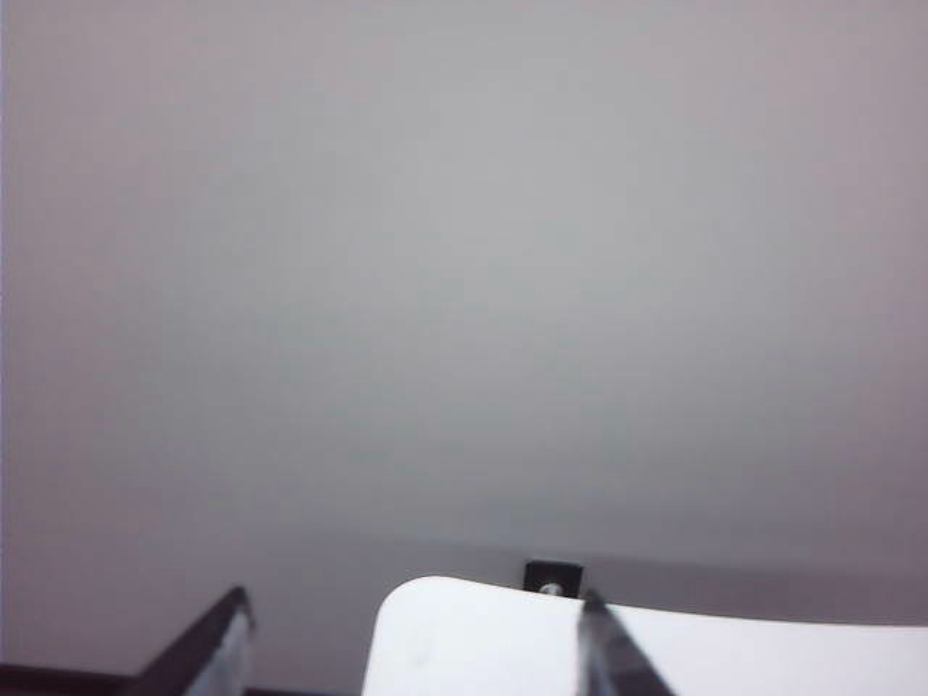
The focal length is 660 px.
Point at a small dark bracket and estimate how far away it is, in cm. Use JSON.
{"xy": [554, 577], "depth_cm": 101.7}
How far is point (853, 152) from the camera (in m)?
0.728
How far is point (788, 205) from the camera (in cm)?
75.6
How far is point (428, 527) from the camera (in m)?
0.989
